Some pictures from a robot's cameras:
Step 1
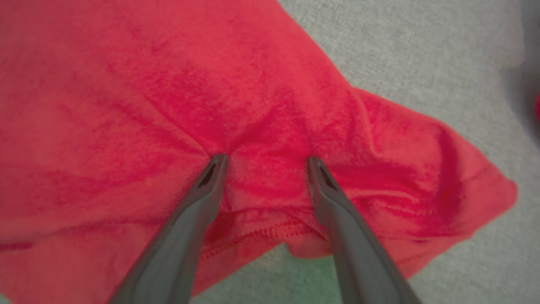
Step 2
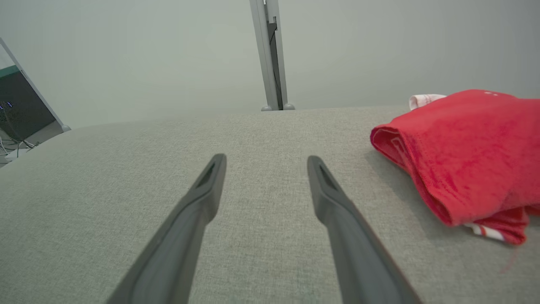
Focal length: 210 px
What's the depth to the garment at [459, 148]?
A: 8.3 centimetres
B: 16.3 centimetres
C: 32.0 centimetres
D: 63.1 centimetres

B

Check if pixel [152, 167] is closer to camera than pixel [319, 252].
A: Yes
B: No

B

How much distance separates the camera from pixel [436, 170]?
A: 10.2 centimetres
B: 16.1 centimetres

B

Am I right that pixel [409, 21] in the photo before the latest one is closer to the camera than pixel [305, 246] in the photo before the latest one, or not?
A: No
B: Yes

A

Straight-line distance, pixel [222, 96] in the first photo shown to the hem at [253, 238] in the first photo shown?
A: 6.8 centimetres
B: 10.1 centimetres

A

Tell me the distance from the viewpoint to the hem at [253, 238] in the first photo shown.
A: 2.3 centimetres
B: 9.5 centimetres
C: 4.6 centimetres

B

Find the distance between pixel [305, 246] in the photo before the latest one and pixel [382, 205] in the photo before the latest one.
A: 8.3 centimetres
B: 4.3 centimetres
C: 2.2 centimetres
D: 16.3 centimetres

B

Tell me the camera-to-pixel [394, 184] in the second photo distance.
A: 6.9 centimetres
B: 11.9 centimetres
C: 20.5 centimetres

C

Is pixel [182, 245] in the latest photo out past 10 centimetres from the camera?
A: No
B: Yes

A

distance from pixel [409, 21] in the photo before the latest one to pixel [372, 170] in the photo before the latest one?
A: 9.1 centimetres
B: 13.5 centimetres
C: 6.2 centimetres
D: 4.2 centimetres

A

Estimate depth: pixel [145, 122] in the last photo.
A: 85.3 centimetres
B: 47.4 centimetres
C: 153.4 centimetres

B

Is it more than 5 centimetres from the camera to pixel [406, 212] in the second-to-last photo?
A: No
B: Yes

B

